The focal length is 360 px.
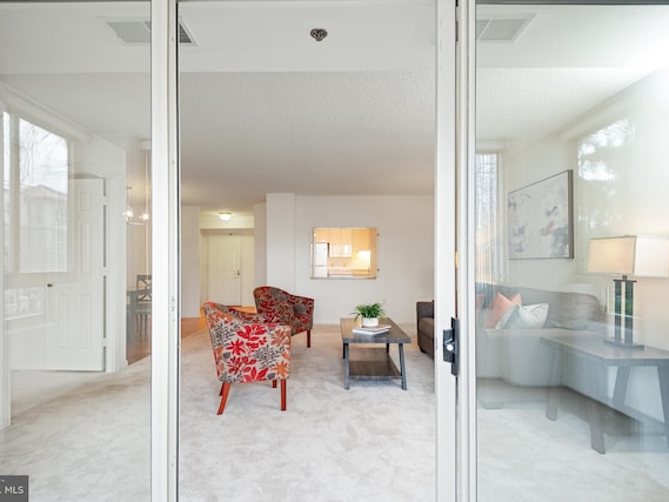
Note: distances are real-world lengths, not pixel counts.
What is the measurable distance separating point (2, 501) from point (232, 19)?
7.77ft

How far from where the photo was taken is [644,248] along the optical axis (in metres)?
1.32

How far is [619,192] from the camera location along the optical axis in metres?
1.32

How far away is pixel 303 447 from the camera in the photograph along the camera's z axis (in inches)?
88.9

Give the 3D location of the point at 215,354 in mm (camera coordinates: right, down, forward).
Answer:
(-964, 836, 2863)

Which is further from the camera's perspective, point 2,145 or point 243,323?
point 243,323

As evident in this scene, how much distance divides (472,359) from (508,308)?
24cm

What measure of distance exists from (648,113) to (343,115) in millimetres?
2079

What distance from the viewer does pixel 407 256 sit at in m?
6.62

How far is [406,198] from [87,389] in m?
5.85

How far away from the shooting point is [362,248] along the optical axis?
690cm

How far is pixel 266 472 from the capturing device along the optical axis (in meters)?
1.99

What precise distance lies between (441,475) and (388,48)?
1905mm

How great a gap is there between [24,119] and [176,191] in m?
1.16

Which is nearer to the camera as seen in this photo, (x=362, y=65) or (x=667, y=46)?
(x=667, y=46)

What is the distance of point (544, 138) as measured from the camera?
1.26 m

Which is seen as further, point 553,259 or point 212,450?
point 212,450

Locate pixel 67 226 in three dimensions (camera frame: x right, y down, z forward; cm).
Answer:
(-117, -11, 152)

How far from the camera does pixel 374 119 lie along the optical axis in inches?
122

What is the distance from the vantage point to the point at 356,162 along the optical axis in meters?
4.44

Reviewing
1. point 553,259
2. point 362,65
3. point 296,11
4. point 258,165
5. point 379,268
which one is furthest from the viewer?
point 379,268

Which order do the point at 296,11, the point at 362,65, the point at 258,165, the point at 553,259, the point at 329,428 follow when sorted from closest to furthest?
1. the point at 553,259
2. the point at 296,11
3. the point at 362,65
4. the point at 329,428
5. the point at 258,165

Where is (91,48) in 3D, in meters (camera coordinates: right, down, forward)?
(-1.09, -0.91, 1.56)
